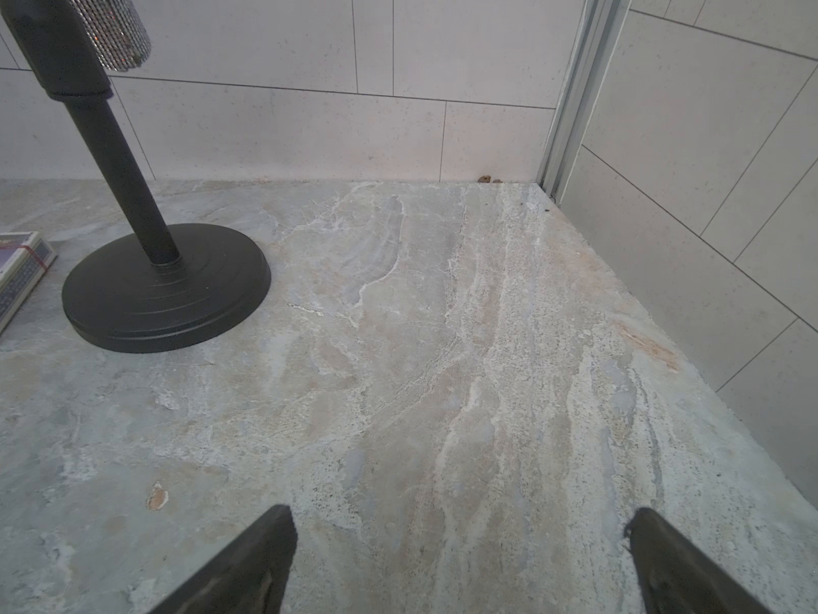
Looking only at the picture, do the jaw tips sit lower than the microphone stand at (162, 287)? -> Yes.
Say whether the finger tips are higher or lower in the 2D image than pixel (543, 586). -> Higher.
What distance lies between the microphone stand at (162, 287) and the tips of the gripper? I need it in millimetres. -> Roughly 253 mm.
